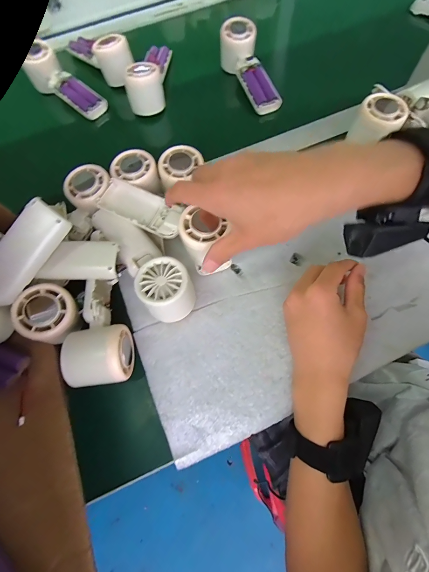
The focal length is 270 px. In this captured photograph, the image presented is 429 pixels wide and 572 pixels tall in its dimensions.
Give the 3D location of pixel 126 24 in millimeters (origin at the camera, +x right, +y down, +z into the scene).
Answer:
(-177, -524, 551)

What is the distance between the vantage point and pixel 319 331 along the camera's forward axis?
24.4 cm

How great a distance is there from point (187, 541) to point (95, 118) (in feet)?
3.811

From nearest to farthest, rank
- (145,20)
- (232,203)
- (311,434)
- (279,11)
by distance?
(232,203)
(311,434)
(145,20)
(279,11)

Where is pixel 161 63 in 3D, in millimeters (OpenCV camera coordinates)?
(-92, -381, 470)

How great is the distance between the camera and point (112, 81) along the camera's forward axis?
1.579 ft

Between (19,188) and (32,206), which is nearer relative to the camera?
(32,206)

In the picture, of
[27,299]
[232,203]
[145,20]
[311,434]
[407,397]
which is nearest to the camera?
[232,203]

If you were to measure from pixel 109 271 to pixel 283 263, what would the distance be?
200mm

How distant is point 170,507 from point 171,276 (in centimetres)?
98.1

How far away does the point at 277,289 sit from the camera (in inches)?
12.61

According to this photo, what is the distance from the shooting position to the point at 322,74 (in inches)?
26.80

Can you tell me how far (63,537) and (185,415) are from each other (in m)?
0.143

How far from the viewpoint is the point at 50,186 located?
53.2 centimetres

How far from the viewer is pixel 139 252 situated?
0.305 m

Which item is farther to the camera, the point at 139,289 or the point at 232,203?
the point at 139,289

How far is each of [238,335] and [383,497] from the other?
200 millimetres

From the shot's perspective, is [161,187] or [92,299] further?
[161,187]

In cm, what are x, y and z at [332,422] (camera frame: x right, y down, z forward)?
(10.4, 12.0, 24.1)

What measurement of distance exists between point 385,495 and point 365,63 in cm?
80.6

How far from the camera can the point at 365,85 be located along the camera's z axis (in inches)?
25.90

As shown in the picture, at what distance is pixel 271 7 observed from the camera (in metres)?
0.623

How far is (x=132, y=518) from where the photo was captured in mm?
863
